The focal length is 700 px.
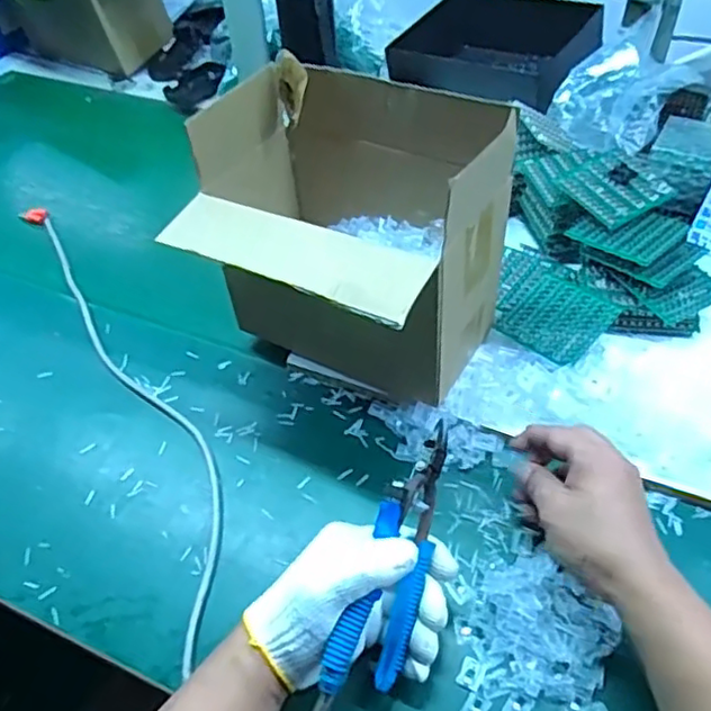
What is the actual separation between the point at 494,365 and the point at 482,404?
43mm

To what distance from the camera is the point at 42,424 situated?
67.8 cm

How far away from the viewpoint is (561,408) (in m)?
0.604

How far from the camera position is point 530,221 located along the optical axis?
0.777 meters

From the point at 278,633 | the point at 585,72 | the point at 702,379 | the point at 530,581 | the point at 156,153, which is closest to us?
the point at 278,633

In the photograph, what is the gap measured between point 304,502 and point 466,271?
9.31 inches

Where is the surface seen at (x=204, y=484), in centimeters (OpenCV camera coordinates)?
(-13.2, 11.3, 61.6)

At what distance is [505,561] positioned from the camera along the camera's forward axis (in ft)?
1.795

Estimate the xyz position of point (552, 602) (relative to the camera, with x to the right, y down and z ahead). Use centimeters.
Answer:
(14.6, 18.2, 51.9)

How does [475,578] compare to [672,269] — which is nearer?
[475,578]

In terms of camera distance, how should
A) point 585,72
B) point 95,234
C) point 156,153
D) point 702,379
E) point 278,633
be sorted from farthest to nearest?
point 156,153 → point 95,234 → point 585,72 → point 702,379 → point 278,633

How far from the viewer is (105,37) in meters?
1.059

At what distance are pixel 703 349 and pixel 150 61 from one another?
94.9 cm

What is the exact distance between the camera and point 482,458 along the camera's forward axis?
605mm

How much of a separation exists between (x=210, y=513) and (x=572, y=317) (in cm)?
36.8

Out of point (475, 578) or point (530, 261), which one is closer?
point (475, 578)

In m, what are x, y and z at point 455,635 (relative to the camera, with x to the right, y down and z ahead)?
(0.073, 0.206, 0.519)

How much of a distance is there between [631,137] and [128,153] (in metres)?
0.771

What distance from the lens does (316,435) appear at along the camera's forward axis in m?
0.645

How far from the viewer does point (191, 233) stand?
56.4cm

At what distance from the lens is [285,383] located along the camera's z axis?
2.248 feet

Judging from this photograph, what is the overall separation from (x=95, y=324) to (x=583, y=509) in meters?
0.529

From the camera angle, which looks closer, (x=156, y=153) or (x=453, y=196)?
(x=453, y=196)
